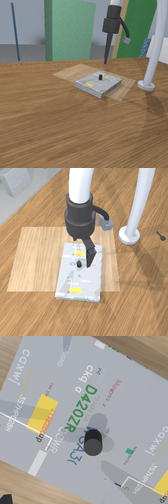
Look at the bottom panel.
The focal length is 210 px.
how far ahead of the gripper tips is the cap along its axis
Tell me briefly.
0.081 meters in the pointing direction.
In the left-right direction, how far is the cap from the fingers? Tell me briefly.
It comes to 0.008 meters left.
